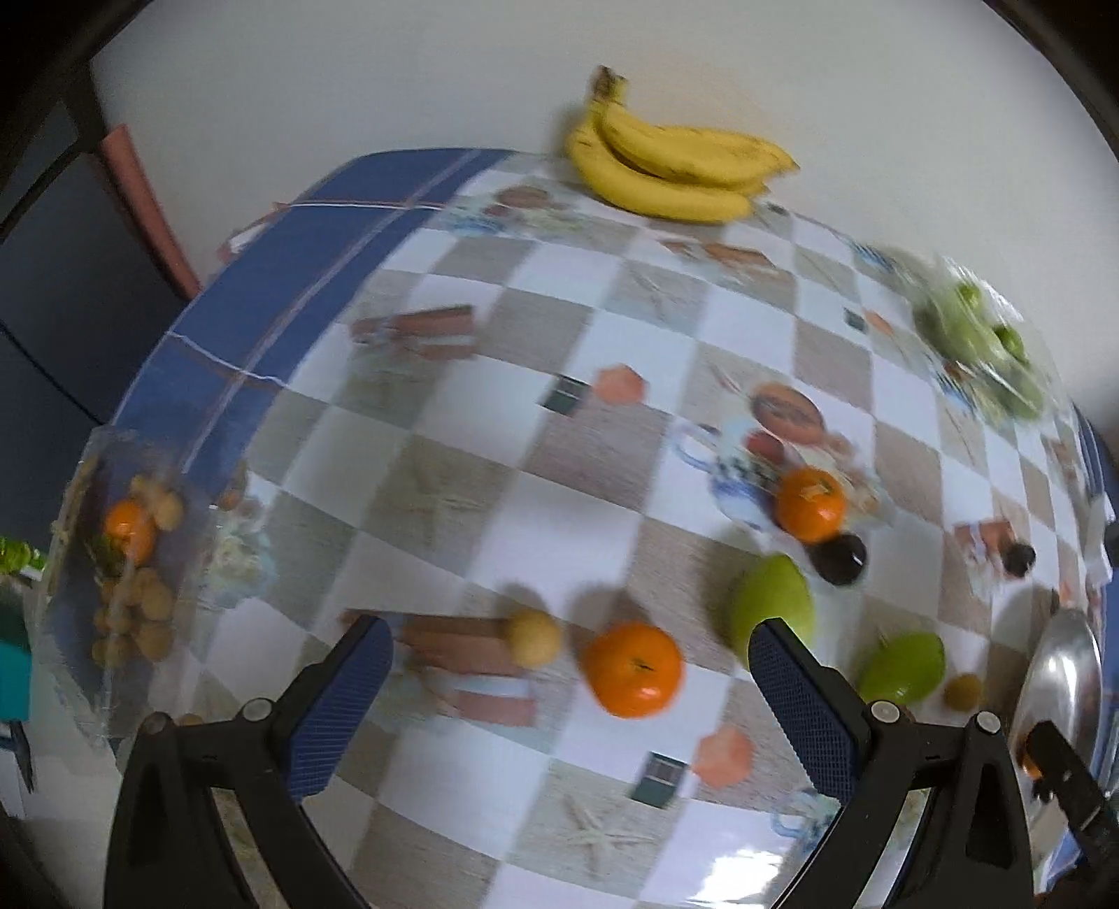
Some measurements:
Operator: What width must the gripper clear to close on the small yellow fruit @ x=533, y=637?
Robot: about 2.3cm
Operator: I want the one farther from the camera, the checked tablecloth @ x=490, y=392 or the small yellow fruit @ x=533, y=637.
Robot: the checked tablecloth
